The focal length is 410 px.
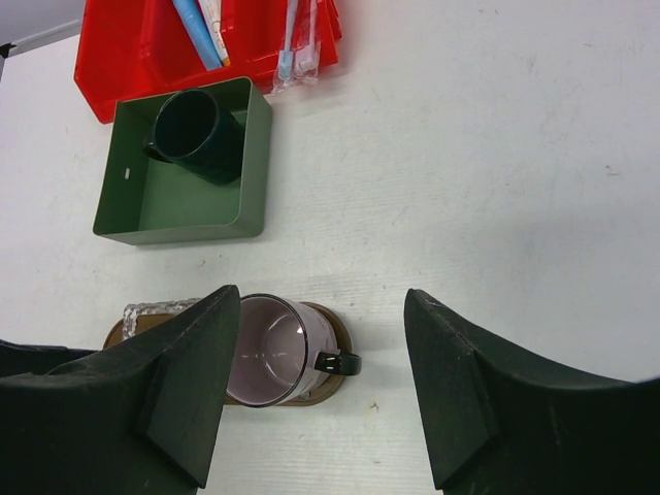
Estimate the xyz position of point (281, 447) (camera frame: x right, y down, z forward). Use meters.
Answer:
(-0.048, 0.205, 0.412)

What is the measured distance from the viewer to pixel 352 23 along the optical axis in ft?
1.68

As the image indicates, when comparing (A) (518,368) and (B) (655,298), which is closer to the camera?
(A) (518,368)

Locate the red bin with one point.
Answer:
[133,51]

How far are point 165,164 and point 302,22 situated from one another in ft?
0.85

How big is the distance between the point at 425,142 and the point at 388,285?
161mm

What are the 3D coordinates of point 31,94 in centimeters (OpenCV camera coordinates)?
(-52.1, -26.7, 70.5)

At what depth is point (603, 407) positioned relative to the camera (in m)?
0.04

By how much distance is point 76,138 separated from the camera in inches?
25.00

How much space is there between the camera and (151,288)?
0.52 m

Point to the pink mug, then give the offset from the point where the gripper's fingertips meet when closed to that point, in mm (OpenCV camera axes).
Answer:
(274, 350), offset (-50, 85, 257)

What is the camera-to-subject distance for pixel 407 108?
0.46 m

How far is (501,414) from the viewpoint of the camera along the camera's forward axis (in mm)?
69

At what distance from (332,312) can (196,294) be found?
7.20 inches

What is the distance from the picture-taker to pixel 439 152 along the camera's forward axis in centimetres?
43.3

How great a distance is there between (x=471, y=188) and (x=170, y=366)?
1.253 ft

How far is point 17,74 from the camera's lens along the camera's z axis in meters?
0.73

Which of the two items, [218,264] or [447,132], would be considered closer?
[447,132]

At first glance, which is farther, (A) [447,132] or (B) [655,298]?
(A) [447,132]
